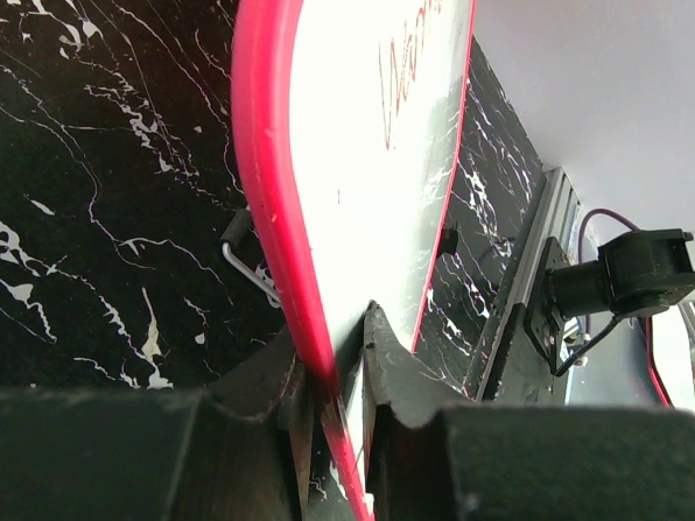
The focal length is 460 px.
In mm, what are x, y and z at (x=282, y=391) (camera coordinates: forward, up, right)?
(81, -23, -12)

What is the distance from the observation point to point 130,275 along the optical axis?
22.0 cm

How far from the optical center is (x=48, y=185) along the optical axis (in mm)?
205

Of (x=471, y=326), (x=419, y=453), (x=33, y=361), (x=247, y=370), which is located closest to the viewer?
(x=419, y=453)

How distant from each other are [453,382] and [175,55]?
32.3 cm

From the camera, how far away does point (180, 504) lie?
34mm

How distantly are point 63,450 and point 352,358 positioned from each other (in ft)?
0.308

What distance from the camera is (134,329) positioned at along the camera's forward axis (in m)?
0.215

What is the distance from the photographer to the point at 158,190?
24.4 centimetres

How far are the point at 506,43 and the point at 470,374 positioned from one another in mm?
547

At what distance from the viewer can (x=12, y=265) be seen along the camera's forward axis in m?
0.187

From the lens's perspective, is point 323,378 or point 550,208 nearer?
point 323,378

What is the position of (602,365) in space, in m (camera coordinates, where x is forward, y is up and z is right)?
(0.654, -0.151, 0.366)

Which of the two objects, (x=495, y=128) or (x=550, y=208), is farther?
(x=550, y=208)

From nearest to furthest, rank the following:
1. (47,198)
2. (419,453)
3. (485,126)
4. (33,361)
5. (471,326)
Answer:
1. (419,453)
2. (33,361)
3. (47,198)
4. (471,326)
5. (485,126)

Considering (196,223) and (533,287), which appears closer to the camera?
(196,223)

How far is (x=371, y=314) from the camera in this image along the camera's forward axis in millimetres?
135

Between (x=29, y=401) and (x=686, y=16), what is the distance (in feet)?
2.652

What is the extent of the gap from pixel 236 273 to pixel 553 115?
0.665m

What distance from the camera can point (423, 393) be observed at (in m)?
0.081

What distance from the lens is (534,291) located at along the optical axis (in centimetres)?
54.8

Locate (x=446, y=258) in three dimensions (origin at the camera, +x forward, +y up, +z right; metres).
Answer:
(0.436, 0.002, 0.094)

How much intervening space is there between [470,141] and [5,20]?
18.17 inches
